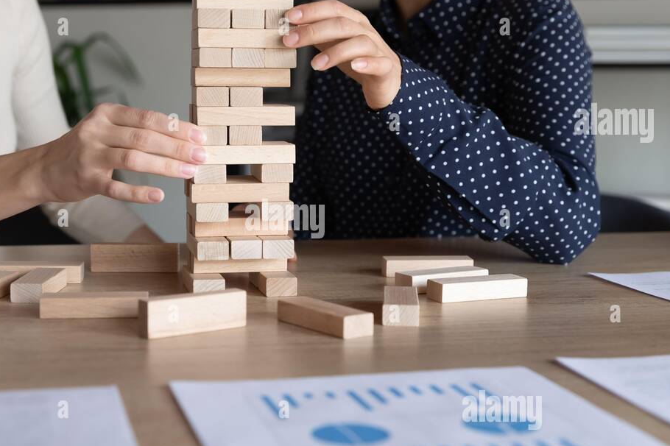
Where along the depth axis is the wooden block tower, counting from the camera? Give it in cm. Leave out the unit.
107.0
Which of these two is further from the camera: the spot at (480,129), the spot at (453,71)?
spot at (453,71)
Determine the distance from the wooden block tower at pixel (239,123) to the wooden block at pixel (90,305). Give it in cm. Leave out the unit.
17.9
